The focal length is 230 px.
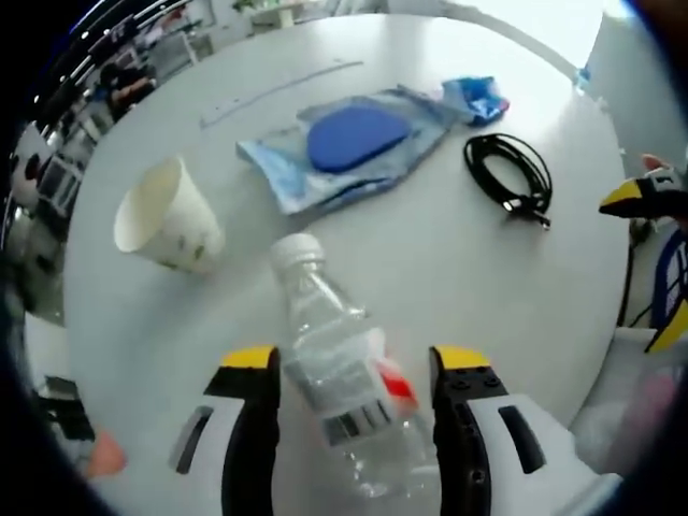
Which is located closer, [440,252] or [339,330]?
[339,330]

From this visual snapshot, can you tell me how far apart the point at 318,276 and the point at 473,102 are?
11.95 inches

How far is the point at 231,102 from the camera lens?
261mm

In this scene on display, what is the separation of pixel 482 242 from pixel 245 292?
0.191 meters

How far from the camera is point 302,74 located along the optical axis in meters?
0.282

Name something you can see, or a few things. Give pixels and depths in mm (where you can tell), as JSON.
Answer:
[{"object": "clear bag", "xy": [344, 144]}, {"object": "blue tissue pack", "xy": [477, 97], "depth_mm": 232}, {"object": "paper cup", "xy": [161, 221], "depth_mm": 92}, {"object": "clear plastic bottle", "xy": [339, 376]}, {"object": "white counter", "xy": [462, 281], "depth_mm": 156}, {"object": "coiled black cable", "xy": [512, 177]}]

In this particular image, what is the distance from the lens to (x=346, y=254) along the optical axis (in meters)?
0.165

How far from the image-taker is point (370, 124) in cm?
20.1

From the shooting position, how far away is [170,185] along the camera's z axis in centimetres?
10.8

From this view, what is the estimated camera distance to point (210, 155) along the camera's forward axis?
21.4 cm

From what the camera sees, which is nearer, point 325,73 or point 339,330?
point 339,330

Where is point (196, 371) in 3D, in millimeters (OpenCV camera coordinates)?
(-124, 93, 130)

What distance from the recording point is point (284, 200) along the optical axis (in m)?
0.158

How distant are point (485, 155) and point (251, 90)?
0.353 metres

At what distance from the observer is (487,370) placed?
7.2 centimetres

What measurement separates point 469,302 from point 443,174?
11.8cm

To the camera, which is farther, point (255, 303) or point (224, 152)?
point (224, 152)

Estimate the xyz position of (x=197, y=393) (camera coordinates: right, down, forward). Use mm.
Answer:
(-124, 112, 123)
